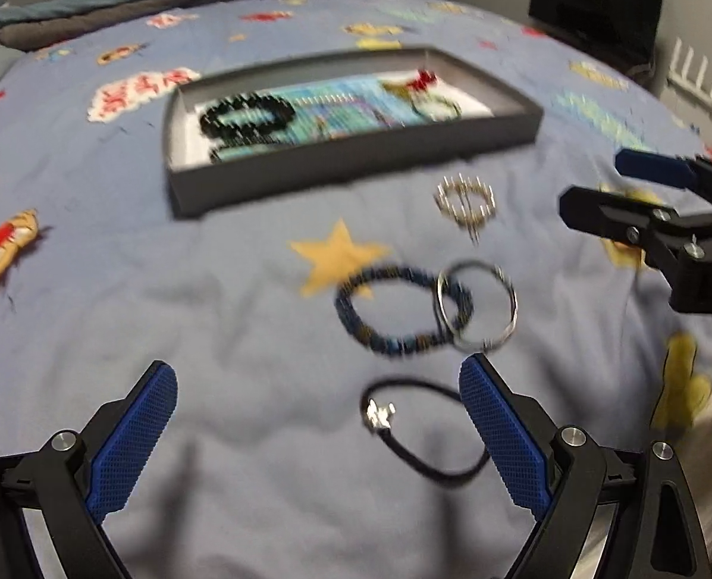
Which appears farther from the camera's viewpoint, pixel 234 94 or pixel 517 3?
pixel 517 3

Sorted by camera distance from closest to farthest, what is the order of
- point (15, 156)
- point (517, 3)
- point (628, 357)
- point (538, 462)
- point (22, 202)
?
point (538, 462) → point (628, 357) → point (22, 202) → point (15, 156) → point (517, 3)

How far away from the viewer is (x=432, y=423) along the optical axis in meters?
0.149

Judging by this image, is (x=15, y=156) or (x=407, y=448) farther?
(x=15, y=156)

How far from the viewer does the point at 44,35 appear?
1.960 ft

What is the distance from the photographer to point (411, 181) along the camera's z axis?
9.07 inches

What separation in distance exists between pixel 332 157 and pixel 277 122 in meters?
0.095

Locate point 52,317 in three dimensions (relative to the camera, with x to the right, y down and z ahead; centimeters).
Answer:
(-15.5, 1.8, 14.1)

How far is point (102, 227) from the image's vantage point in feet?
0.627

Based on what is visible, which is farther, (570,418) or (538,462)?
(570,418)

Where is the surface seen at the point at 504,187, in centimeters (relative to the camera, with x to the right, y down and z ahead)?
(10.3, -6.7, 22.8)

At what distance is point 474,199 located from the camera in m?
0.221

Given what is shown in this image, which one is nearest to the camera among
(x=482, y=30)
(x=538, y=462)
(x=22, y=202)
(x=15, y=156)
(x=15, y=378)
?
(x=538, y=462)

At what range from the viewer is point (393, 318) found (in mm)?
177

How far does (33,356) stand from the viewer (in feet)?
0.415

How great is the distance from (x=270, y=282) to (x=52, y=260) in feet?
0.463

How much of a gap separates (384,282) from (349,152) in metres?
0.087

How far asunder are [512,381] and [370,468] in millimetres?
78

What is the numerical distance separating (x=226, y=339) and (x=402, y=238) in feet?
0.354

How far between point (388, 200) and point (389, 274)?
0.054 m

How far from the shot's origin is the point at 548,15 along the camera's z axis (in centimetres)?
120.1

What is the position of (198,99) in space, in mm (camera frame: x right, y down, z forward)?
(-155, -189, 305)

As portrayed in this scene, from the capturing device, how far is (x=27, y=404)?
11.3 cm
